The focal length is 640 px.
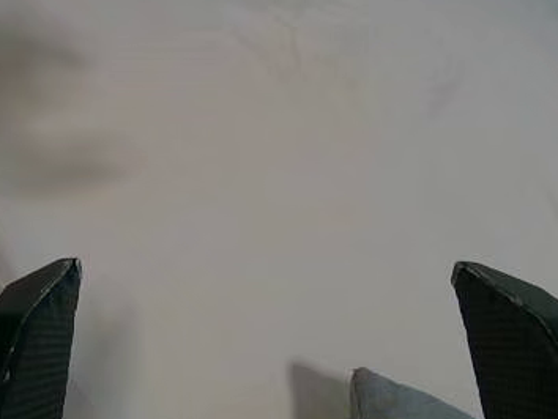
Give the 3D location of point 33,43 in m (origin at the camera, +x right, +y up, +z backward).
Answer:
(-0.148, 0.101, -0.369)

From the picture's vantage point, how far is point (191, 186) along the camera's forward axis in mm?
367

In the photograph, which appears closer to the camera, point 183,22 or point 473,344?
point 473,344

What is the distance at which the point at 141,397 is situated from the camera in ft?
0.978

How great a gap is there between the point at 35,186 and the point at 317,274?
0.168 metres

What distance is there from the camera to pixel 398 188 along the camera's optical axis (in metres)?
0.464

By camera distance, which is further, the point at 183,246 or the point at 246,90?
the point at 246,90

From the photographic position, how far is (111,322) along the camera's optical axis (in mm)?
307

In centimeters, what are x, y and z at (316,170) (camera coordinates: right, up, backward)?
(2.3, 2.6, -42.7)

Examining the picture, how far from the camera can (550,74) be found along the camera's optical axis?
781 millimetres

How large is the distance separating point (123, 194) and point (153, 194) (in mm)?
17

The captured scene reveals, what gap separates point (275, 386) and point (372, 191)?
0.548 feet

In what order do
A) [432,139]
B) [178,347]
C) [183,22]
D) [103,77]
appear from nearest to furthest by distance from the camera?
1. [178,347]
2. [103,77]
3. [183,22]
4. [432,139]

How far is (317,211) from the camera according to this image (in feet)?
1.338

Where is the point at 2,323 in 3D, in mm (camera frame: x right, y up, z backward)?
(-37, -15, -82)

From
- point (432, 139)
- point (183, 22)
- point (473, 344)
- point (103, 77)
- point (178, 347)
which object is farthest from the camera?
point (432, 139)

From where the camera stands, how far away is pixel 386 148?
1.576ft

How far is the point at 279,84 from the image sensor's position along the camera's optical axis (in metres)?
0.456

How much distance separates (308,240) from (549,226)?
279mm

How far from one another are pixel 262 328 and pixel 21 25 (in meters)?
0.231

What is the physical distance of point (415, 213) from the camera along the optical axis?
1.510 feet

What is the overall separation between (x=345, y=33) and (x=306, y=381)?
0.302m
